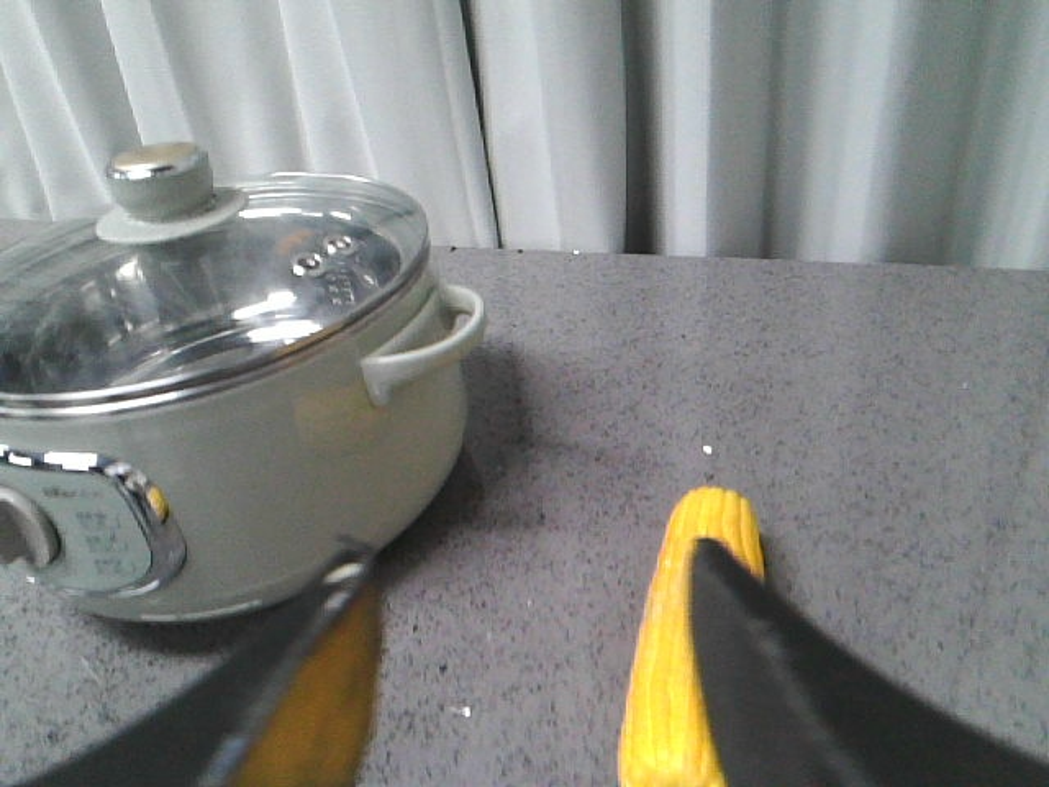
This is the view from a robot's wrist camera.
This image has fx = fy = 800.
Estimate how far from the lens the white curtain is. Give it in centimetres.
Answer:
From the viewpoint of this photo, the white curtain is 61.0 cm away.
